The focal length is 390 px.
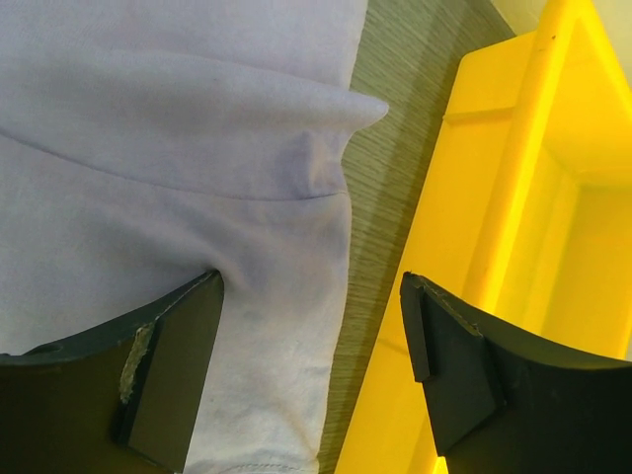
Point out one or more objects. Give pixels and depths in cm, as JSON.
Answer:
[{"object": "yellow tray", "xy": [495, 198], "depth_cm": 16.9}]

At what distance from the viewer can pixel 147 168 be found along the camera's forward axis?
13.0 cm

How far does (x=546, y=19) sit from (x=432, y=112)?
66mm

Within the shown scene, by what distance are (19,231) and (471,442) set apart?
13.4cm

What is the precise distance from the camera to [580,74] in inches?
8.44

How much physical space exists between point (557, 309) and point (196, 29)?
367 millimetres

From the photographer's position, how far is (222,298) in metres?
0.15

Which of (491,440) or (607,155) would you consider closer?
(491,440)

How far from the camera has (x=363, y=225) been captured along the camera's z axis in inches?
7.87

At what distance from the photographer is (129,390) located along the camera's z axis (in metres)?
0.08

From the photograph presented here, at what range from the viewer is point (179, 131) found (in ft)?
0.43

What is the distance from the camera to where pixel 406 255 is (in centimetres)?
21.4

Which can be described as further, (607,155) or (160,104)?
(607,155)

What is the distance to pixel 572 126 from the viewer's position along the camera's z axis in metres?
0.27

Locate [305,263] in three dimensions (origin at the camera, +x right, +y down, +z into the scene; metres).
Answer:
(-0.005, 0.012, 0.169)

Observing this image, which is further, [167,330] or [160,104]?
[160,104]

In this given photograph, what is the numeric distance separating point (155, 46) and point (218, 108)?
0.03 metres

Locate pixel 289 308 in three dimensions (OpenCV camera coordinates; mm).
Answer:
(-12, 31, 168)
